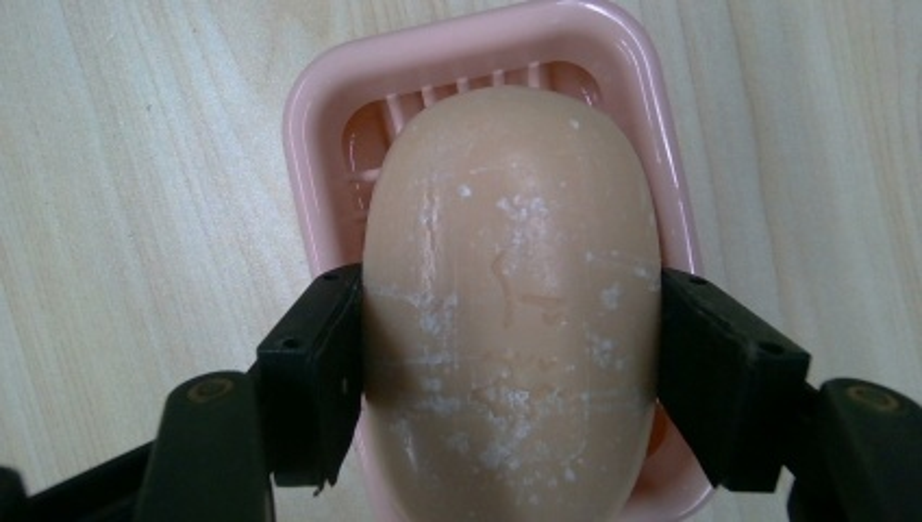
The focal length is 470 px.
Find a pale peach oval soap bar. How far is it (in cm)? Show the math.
Location: (514, 242)
Opposite edges: (366, 304), (657, 304)
Span in pixels = 657 - 366 = 291 px
Physical span ≈ 4.7 cm
Depth = focal length · physical span / span in pixels = 470 · 4.7 / 291 = 7.6 cm
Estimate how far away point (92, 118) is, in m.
0.135
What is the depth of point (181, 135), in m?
0.135
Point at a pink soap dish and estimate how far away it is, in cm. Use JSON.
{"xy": [564, 46], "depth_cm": 10.4}
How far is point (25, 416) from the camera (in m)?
0.139
